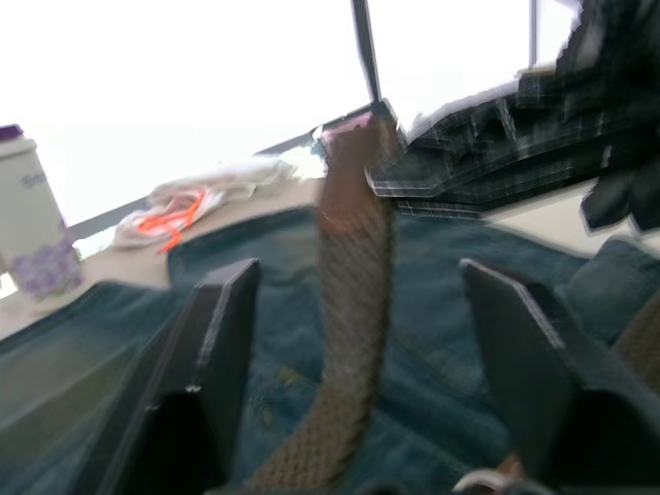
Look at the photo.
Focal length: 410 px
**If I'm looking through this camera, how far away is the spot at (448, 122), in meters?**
roughly 0.113 metres

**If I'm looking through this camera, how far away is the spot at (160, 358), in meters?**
roughly 0.062 metres

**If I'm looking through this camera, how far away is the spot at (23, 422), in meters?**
roughly 0.255 metres

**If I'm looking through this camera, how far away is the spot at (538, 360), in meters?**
roughly 0.066 metres

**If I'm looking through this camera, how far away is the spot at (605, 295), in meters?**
roughly 0.237 metres

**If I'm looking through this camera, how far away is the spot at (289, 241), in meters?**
roughly 0.454 metres

